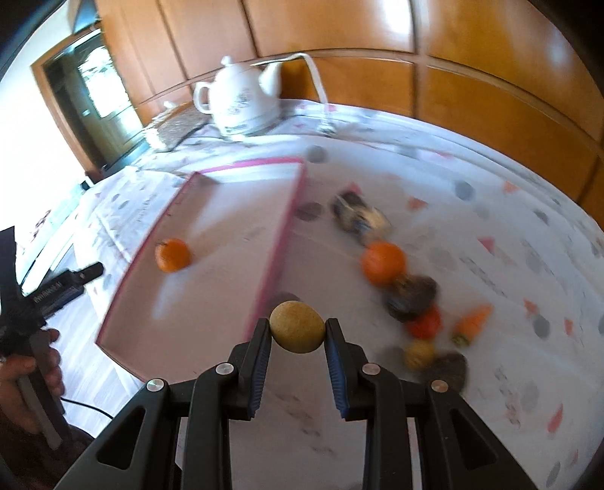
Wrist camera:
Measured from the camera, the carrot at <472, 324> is 0.154 m away.
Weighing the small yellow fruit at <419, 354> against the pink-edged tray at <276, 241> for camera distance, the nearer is the small yellow fruit.
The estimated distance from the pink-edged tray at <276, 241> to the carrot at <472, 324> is 0.194 m.
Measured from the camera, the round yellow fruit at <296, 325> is 0.108 m away.
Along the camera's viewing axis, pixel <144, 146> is 0.710 m out.
